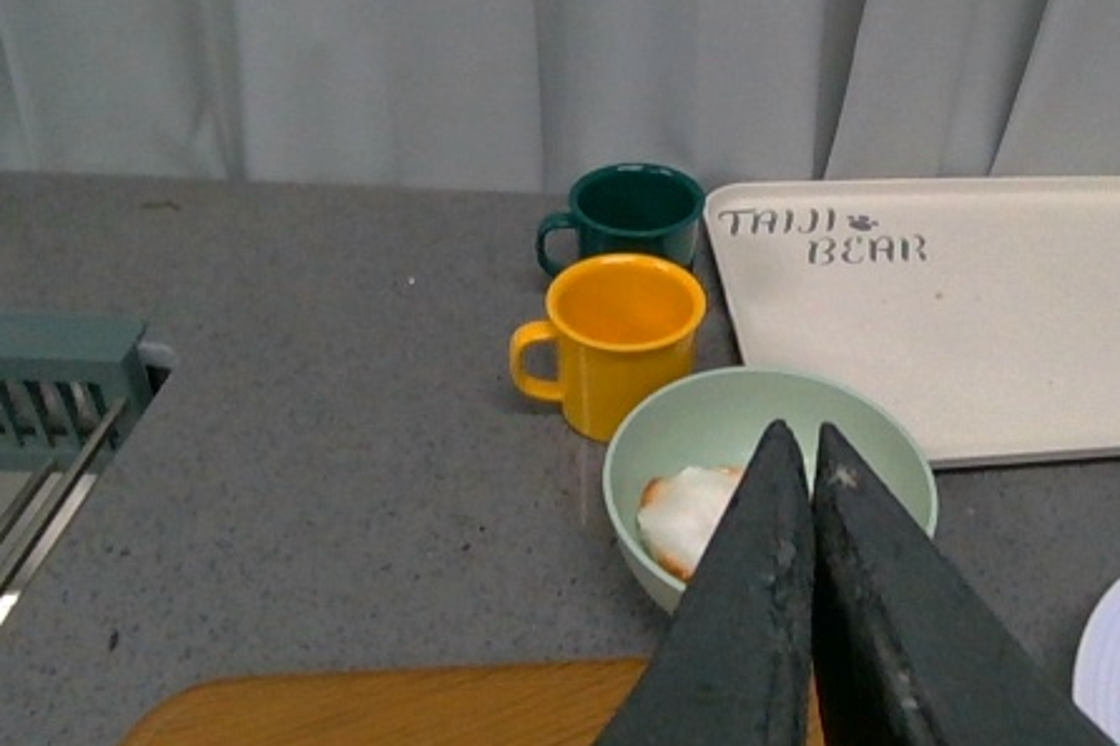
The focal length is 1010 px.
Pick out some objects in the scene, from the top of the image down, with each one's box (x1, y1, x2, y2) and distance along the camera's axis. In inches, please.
1. dark green mug: [535, 163, 706, 276], 23.0 in
2. yellow mug: [510, 254, 706, 442], 20.2 in
3. green bowl: [603, 367, 937, 613], 18.0 in
4. white bread bun: [638, 467, 741, 583], 16.5 in

